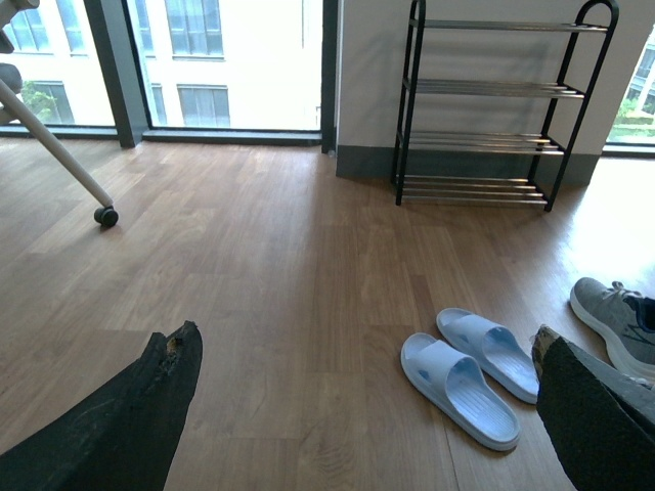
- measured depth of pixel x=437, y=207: 126.1 centimeters
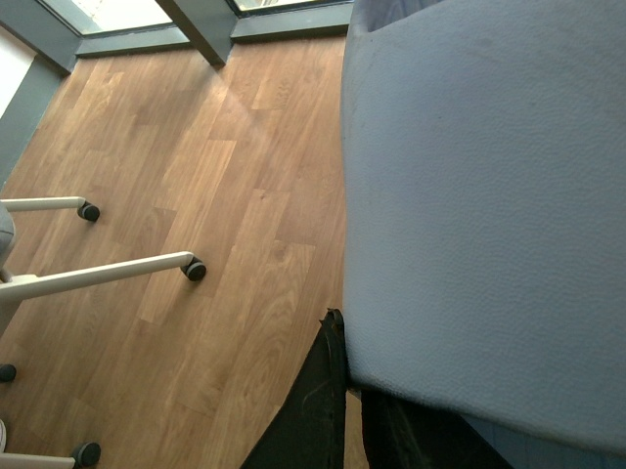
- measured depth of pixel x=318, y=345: 7.6 centimeters
